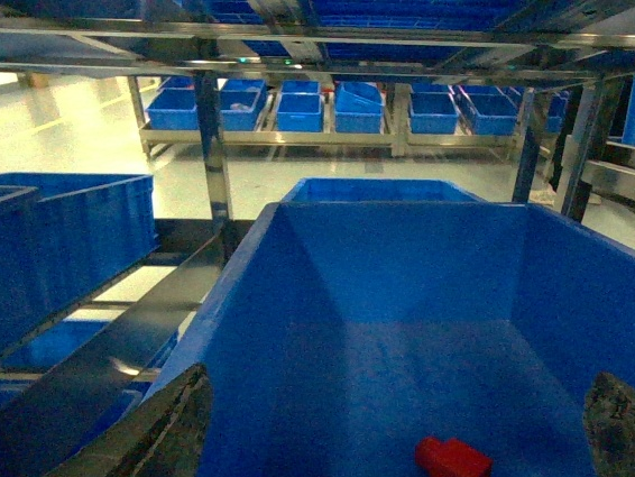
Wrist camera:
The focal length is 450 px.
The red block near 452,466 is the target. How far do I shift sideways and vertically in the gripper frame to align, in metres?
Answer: Right by 0.064 m, down by 0.224 m.
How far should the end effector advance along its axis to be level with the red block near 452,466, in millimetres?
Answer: Around 149 mm.
